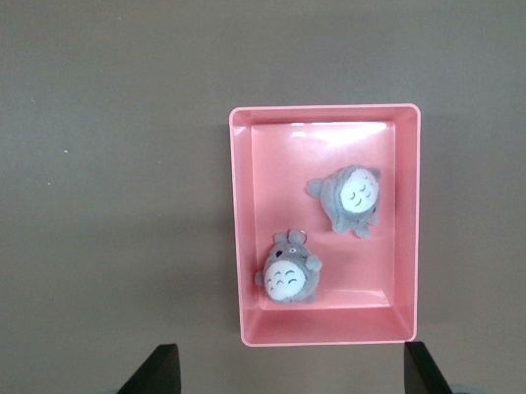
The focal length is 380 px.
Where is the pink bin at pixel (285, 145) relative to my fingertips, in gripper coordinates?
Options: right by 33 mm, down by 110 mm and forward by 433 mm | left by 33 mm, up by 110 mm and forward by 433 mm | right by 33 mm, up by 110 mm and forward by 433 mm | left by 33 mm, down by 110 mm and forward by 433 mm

left by 33 mm, up by 110 mm and forward by 433 mm

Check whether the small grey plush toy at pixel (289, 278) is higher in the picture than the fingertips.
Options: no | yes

yes

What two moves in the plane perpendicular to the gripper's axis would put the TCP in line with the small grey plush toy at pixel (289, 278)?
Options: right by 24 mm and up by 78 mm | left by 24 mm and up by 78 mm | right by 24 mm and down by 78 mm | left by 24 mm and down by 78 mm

left by 24 mm and down by 78 mm

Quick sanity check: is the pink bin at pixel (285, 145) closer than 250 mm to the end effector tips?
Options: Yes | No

No

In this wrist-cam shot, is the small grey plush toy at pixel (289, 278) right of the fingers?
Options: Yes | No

No

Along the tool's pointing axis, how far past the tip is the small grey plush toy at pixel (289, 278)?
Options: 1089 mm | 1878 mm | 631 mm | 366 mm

366 mm

